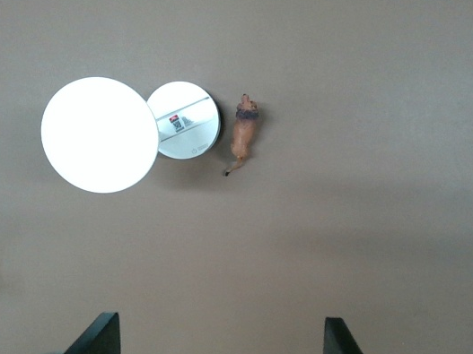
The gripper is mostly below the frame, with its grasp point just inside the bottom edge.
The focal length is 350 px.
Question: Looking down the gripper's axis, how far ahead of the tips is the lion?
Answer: roughly 367 mm

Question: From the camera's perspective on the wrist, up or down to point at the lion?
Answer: up

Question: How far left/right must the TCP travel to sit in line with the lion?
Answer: right 9 mm

